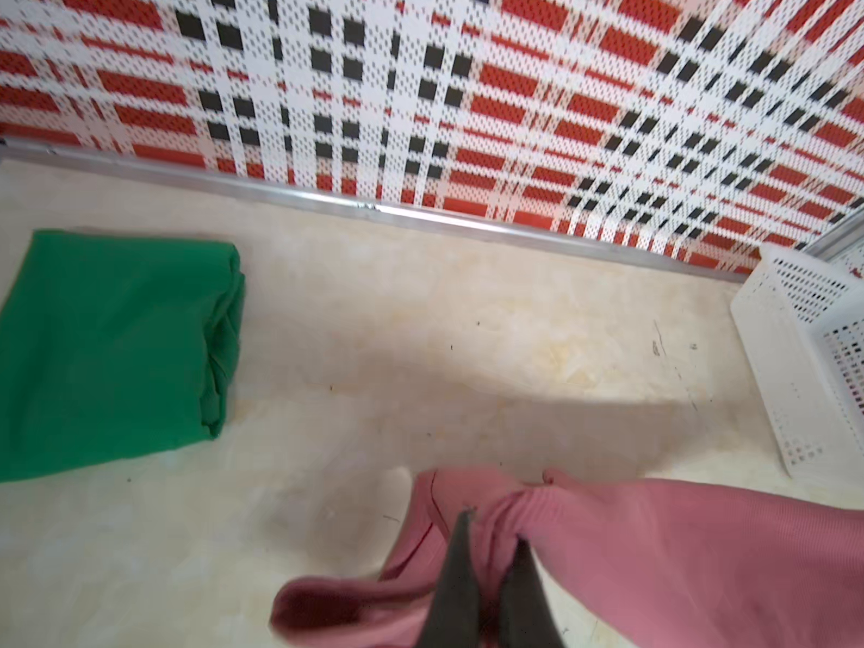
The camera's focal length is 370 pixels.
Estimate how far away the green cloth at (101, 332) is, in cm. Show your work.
True size ~ 16.9 cm
Endpoints: (92, 463), (108, 236)
Apparent size = sqrt((108 - 92)**2 + (463 - 236)**2) = 228 px
Depth = focal length * true size / apparent size = 370 * 16.9 / 228 = 27.4 cm
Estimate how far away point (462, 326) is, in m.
0.430
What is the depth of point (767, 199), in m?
0.613
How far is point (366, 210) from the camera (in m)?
0.483
